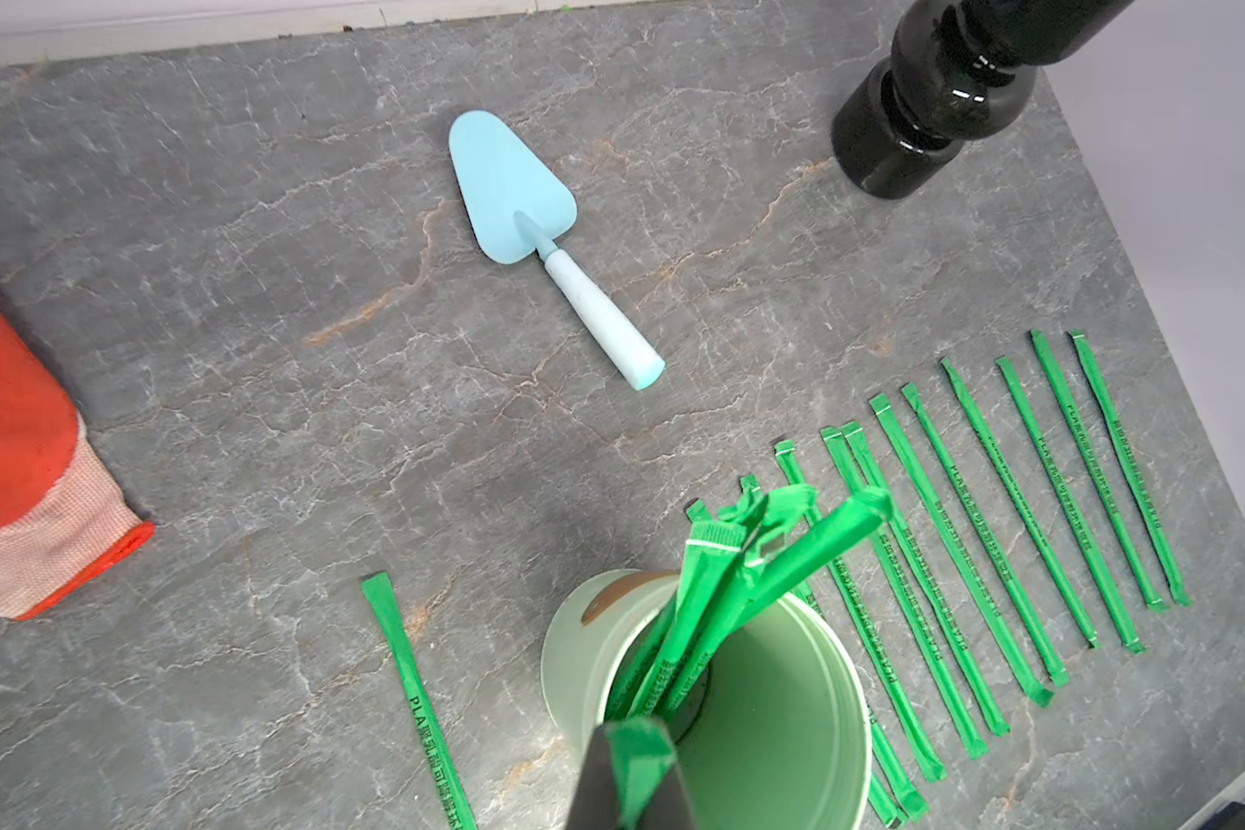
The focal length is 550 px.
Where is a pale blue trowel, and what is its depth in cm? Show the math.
Location: (518, 197)
Endpoints: (449, 140), (665, 364)
Span in the image = sqrt((665 - 449)^2 + (364 - 140)^2) = 311 px
Real span ≈ 19.4 cm
Distance from the camera = focal length * real span / span in the image = 550 * 19.4 / 311 = 34.3 cm
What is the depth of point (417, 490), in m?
0.328
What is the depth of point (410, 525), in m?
0.323
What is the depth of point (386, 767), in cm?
29.8
